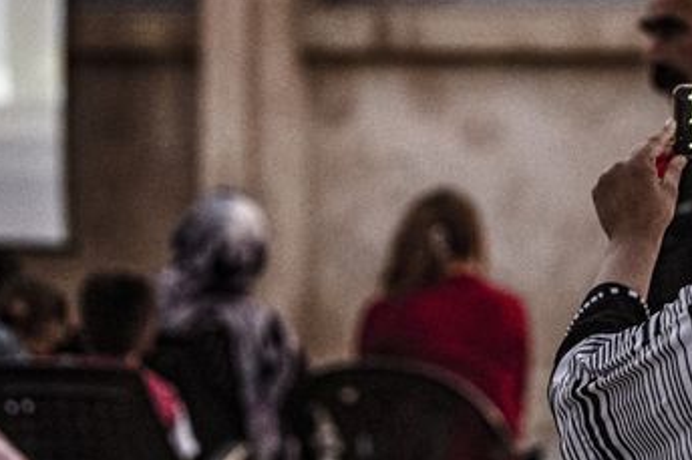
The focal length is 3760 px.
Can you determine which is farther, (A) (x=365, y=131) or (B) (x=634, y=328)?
(A) (x=365, y=131)

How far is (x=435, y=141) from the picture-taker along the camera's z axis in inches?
703

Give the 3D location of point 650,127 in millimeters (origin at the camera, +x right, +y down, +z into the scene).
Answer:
(1449, -488, 17890)

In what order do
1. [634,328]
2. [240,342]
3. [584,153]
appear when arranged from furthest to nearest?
[584,153] → [240,342] → [634,328]

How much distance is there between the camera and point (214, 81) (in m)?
17.7

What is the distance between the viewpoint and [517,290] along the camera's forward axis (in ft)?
58.7

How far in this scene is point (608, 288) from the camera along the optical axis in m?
4.36

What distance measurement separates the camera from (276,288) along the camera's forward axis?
17.8m

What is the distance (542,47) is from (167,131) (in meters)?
1.93

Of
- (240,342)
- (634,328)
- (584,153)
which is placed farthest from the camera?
(584,153)

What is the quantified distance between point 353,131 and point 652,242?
13.5 m

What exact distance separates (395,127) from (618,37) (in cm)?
118

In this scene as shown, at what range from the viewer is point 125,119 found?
720 inches

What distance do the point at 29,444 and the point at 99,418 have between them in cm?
18

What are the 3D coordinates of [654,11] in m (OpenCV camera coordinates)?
(0.62, -0.44, 7.52)

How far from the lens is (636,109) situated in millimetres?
17598

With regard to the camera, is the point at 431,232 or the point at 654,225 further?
the point at 431,232

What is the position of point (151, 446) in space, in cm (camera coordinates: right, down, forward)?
(-47, 52, 904)

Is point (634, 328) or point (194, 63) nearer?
point (634, 328)

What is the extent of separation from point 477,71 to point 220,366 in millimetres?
7768

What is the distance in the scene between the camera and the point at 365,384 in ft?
33.0

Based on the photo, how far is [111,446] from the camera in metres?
9.06

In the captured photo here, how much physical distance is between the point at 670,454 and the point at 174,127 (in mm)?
14181
